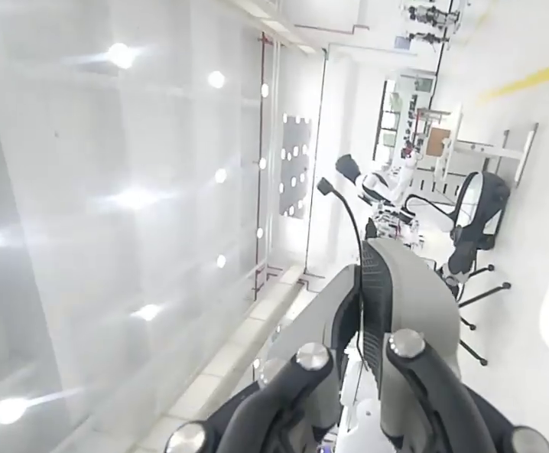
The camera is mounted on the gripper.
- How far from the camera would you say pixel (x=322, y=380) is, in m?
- 0.08 m
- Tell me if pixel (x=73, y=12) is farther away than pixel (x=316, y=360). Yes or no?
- Yes
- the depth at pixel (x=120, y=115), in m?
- 4.93 m
